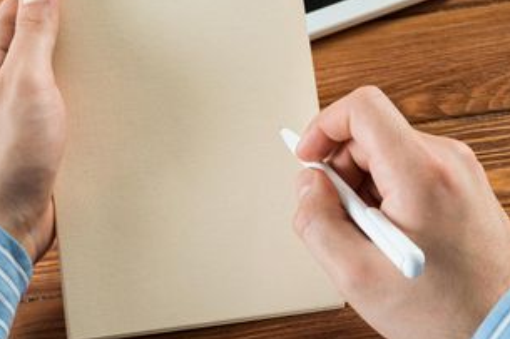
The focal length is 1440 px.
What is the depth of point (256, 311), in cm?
78.9
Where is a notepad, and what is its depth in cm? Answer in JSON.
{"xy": [183, 136], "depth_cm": 80.9}
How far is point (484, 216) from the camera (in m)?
0.714
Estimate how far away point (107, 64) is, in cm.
82.1
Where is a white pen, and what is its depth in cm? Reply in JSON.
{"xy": [368, 217], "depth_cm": 69.9}
